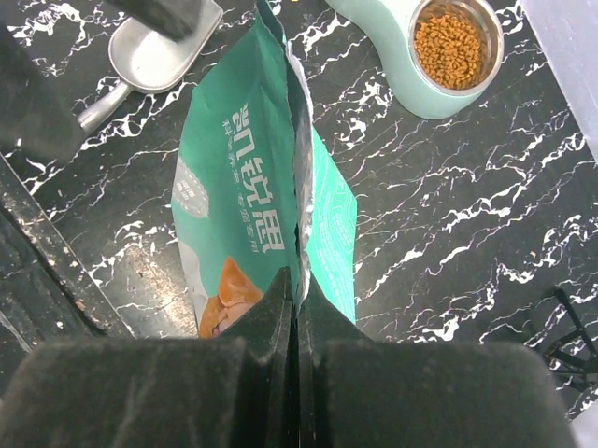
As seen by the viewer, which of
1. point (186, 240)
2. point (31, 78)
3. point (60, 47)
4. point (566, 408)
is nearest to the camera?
point (566, 408)

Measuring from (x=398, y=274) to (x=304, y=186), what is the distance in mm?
439

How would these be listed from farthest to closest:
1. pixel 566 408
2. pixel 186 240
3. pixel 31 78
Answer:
pixel 186 240
pixel 31 78
pixel 566 408

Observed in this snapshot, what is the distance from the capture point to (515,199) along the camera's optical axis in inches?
21.47

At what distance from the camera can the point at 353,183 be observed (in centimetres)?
49.2

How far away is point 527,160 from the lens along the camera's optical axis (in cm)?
54.8

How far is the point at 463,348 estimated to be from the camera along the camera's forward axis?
0.033 meters

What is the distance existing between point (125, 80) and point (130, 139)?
67 millimetres

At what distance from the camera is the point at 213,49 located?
449 mm

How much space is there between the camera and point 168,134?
44.2 centimetres

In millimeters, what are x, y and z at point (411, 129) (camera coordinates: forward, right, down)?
(507, 155, -137)

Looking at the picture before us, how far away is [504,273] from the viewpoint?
1.788 feet

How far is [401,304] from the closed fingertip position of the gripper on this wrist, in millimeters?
400

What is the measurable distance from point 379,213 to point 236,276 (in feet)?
1.099

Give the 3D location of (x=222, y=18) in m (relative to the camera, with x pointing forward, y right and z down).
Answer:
(0.451, -0.095, -0.260)

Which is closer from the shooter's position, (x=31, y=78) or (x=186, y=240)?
(x=31, y=78)

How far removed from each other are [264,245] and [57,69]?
41.1 centimetres

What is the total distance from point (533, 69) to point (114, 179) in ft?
2.006

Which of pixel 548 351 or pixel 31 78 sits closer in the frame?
pixel 31 78

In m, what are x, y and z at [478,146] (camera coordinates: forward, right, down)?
(0.530, 0.261, -0.119)

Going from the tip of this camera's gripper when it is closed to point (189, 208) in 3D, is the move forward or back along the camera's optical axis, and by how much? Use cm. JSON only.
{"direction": "forward", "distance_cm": 8.5}

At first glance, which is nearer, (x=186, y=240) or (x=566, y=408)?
(x=566, y=408)

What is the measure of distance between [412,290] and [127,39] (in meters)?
0.476

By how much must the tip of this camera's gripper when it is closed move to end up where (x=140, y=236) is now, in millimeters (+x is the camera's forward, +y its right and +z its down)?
(291, -190, -9)

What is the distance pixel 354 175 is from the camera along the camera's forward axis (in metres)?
0.492

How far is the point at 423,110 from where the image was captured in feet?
1.623

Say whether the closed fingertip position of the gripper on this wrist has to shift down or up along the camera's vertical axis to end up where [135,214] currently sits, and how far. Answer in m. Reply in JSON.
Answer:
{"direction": "up", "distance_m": 0.036}
